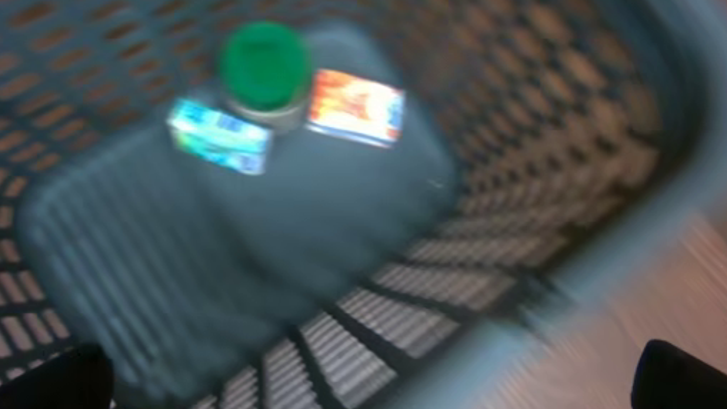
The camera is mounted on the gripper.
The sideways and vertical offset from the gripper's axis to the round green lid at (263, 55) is three inches to the left and one inch up.
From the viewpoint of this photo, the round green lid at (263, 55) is fourteen inches away.
